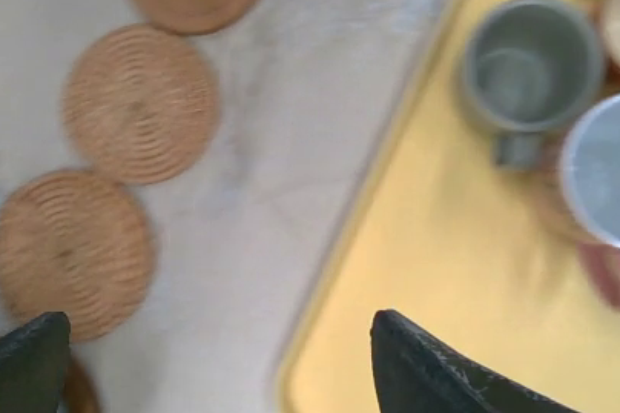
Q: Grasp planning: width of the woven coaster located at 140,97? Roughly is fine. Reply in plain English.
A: I'd say 99 mm.
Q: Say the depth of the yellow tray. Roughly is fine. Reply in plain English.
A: Close to 345 mm.
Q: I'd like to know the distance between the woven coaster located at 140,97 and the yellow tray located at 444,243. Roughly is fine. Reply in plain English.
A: Roughly 202 mm in a straight line.
